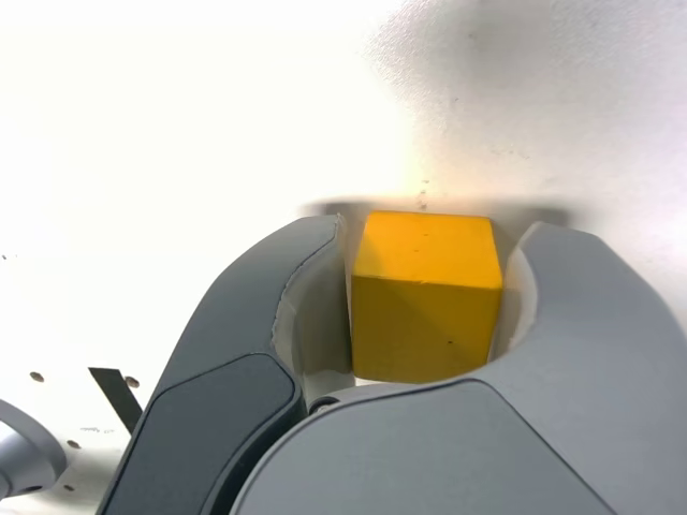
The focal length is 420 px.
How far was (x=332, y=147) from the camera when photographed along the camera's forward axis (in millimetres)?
136

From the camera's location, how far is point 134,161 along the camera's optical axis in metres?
0.152

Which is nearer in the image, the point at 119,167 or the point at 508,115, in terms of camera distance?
the point at 508,115

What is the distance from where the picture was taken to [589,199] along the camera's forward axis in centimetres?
13.0

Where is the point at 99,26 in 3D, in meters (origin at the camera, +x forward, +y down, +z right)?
(0.128, -0.072, -0.074)

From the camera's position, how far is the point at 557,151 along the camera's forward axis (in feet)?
0.406

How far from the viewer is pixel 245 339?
0.080m

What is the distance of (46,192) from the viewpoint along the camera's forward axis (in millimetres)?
167

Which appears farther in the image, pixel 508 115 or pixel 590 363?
pixel 508 115

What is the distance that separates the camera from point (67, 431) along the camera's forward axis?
0.271 metres

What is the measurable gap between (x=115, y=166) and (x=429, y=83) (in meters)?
0.116

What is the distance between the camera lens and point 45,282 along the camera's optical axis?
0.196 m

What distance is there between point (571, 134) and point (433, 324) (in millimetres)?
68

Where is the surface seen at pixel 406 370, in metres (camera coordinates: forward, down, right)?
(0.125, 0.034, 0.020)

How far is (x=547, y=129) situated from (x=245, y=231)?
108mm

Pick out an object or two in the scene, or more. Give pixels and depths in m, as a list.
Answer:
- yellow cube [425,295]: 0.112 m

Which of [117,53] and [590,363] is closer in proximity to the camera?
[590,363]

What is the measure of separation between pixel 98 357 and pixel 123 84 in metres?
0.150
